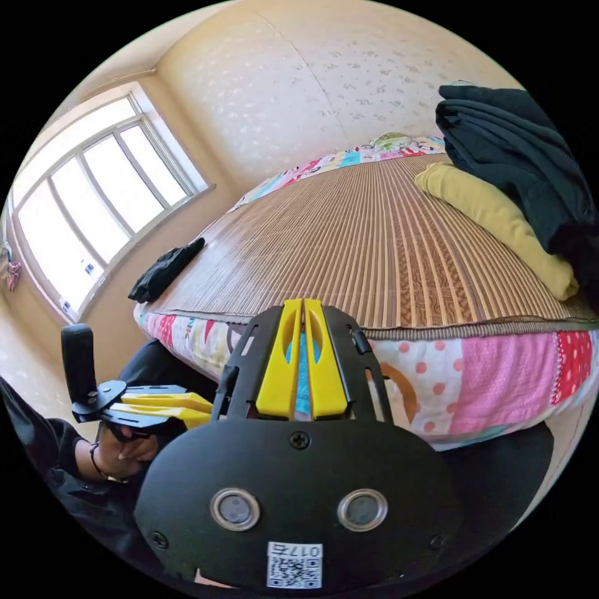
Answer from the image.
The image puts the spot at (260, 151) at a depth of 154.8 cm.
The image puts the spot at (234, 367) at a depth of 7.4 cm.
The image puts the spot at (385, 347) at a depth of 16.6 cm.
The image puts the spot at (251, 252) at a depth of 46.8 cm.
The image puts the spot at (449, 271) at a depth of 17.2 cm.
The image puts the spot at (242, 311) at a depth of 30.5 cm.
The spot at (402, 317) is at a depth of 17.4 cm.
